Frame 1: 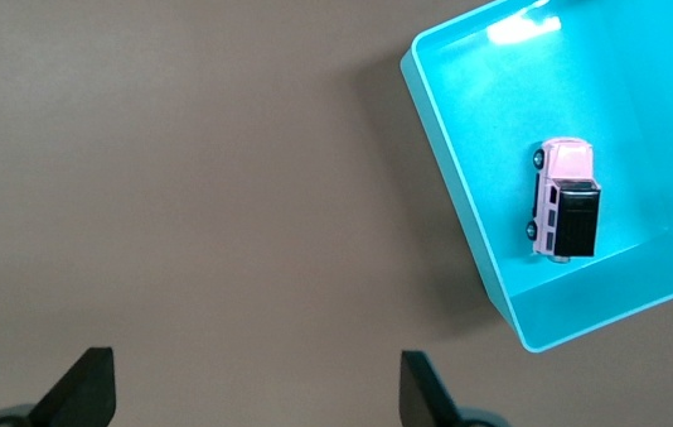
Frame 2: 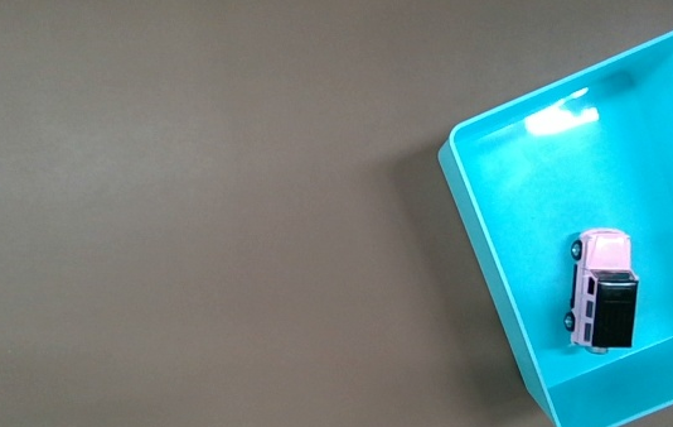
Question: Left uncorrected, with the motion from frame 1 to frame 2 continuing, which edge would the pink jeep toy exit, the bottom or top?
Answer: bottom

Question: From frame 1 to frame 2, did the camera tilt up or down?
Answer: up

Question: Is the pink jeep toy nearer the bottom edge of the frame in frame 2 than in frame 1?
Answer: yes

